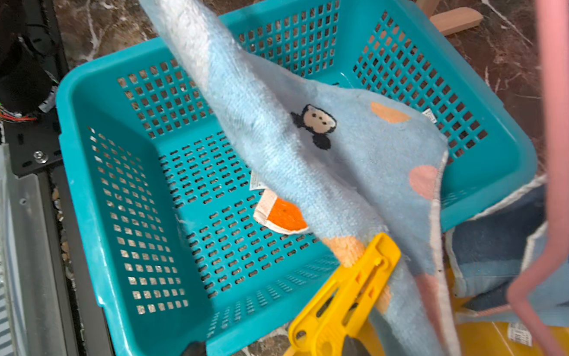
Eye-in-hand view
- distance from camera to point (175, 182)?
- Roughly 32.6 cm from the viewpoint.
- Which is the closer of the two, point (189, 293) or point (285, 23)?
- Point (189, 293), I think.
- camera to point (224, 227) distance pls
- About 30.6 cm.
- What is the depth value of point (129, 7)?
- Roughly 43.1 cm.
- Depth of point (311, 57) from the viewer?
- About 36.1 cm.
